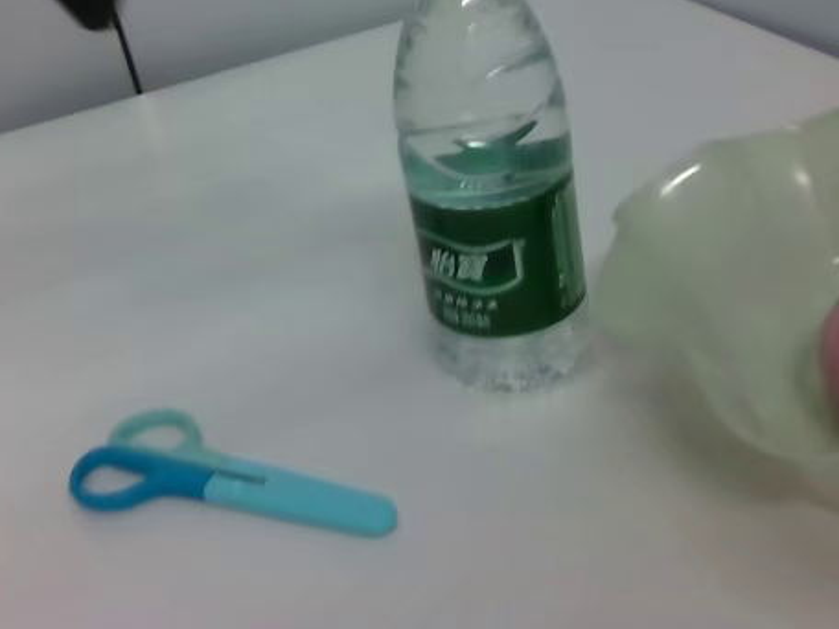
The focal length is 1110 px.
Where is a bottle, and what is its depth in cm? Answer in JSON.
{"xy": [494, 208], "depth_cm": 36.8}
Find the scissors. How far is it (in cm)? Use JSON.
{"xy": [230, 490], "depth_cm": 37.7}
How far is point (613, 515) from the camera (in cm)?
34.8
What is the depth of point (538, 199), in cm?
37.0
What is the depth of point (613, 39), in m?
0.703
